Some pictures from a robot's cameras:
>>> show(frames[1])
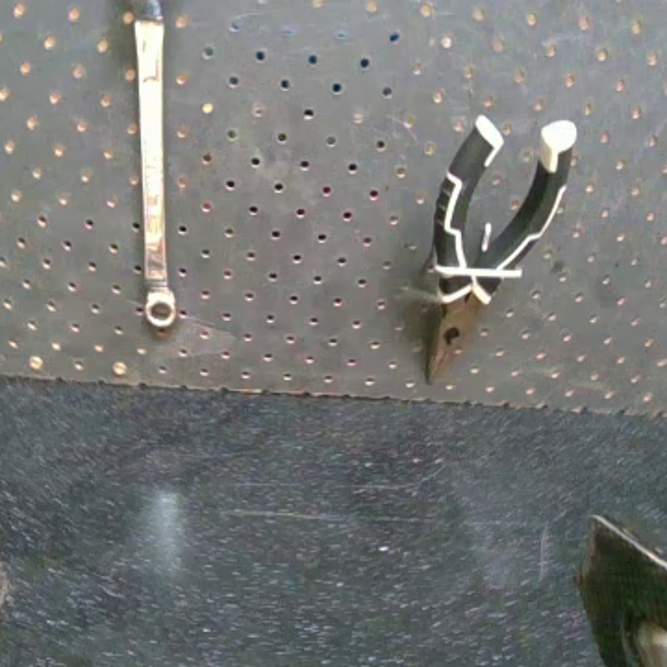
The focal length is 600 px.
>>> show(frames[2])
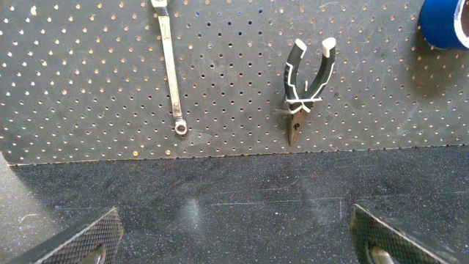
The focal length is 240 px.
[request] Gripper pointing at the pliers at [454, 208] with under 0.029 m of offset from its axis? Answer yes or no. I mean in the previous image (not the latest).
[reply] No
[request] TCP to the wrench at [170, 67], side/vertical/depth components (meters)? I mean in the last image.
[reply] Left by 0.094 m, up by 0.012 m and forward by 0.243 m
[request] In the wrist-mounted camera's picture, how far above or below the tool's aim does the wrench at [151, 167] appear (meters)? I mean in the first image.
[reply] Up by 0.012 m
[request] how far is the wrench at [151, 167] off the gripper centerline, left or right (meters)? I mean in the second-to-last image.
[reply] Left by 0.082 m
